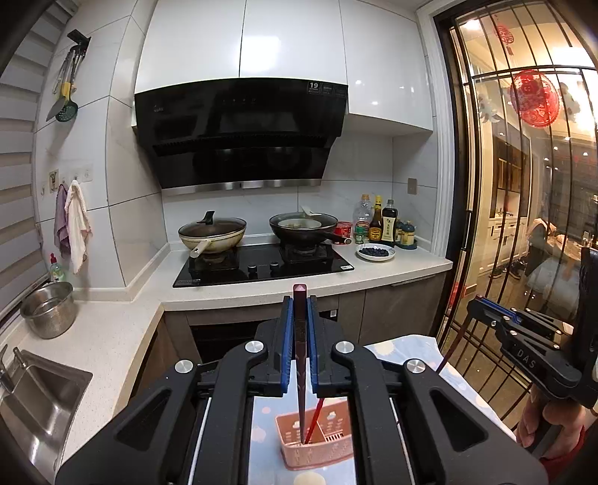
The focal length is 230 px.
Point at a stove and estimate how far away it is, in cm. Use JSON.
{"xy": [293, 265], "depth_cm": 102.0}
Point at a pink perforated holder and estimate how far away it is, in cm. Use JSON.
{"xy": [331, 421], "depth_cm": 30.4}
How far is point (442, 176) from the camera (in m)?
0.98
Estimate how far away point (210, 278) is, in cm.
88.4
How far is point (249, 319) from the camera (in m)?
0.81
